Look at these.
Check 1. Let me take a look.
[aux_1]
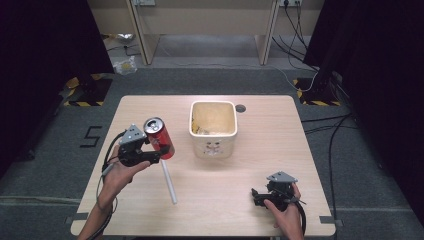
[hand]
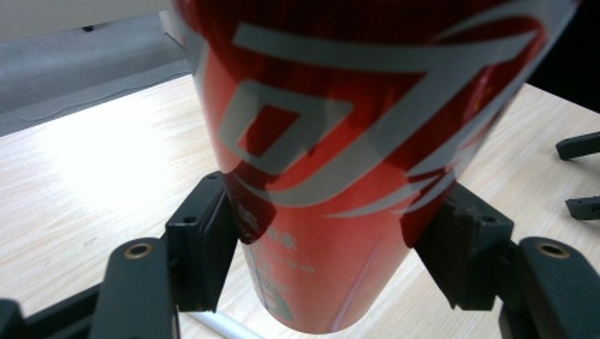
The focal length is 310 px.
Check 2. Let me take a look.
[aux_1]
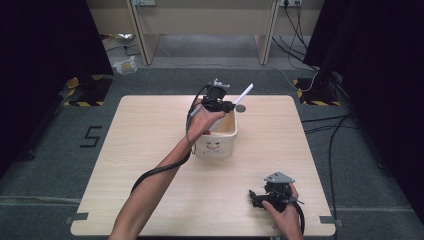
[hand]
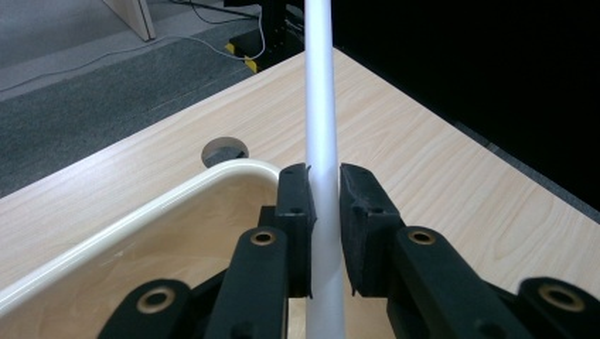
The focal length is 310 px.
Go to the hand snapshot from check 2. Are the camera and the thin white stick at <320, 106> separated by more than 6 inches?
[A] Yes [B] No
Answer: B
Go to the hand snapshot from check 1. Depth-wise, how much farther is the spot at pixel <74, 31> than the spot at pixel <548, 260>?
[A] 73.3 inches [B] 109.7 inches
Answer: A
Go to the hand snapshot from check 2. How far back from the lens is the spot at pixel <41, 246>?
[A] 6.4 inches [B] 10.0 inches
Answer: B
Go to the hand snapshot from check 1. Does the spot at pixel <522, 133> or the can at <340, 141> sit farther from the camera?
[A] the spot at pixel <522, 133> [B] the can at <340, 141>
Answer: A
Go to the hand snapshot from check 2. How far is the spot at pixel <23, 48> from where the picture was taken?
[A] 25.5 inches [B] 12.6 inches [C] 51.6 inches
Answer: C
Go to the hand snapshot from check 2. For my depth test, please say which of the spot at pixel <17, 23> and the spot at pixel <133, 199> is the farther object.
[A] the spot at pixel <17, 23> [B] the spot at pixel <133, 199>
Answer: A
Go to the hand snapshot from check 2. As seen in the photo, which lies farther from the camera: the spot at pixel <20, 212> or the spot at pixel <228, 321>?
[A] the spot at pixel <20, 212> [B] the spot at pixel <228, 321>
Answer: A
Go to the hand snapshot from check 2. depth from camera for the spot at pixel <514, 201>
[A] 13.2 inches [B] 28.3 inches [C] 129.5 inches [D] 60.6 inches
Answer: A
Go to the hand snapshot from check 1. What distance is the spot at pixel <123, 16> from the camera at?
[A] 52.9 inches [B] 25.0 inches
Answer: A
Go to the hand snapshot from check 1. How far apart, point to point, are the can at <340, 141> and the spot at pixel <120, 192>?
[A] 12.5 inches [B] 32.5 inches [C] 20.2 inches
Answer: A
